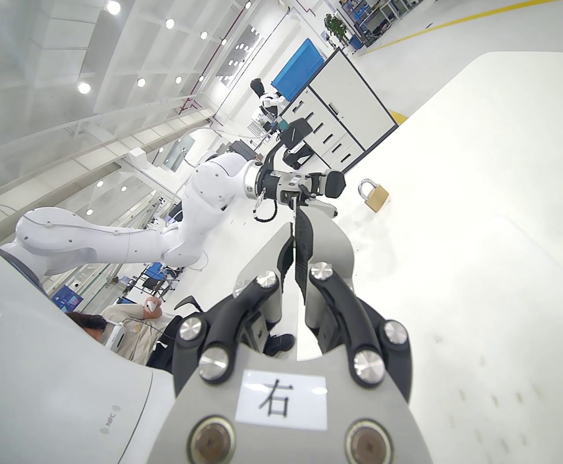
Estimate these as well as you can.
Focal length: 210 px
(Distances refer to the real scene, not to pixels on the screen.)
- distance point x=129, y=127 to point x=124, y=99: 76.8 centimetres
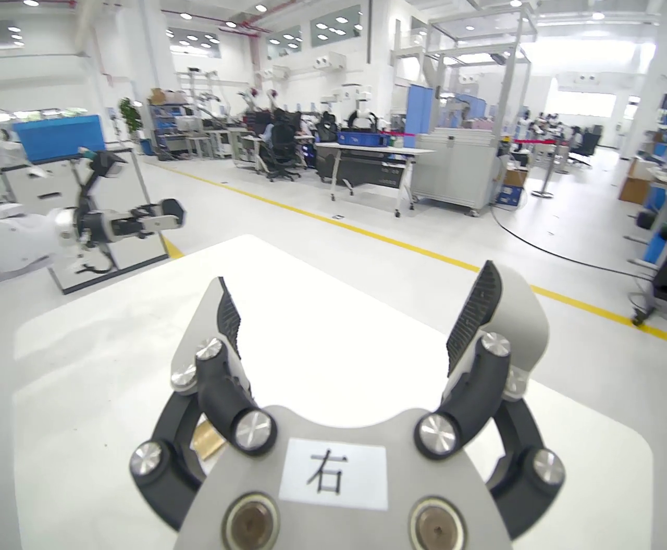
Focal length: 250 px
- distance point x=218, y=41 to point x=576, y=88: 824.4 centimetres
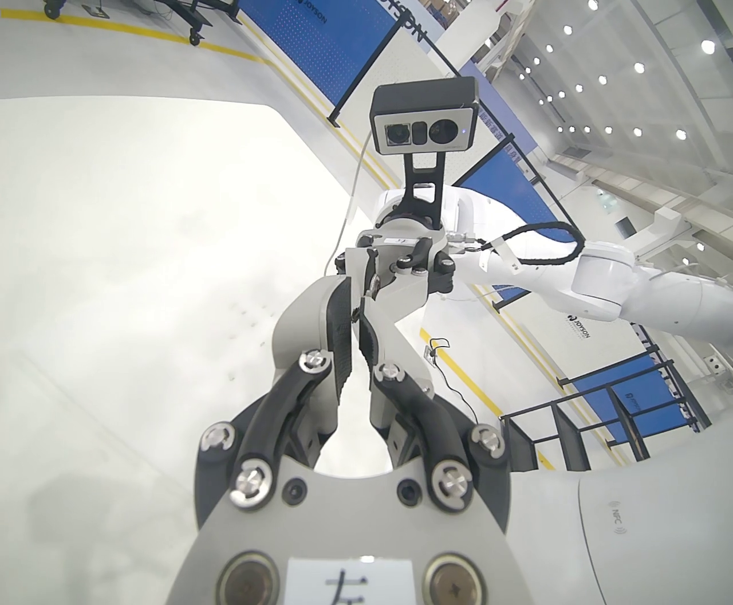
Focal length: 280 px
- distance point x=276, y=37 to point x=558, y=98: 599.3 centimetres
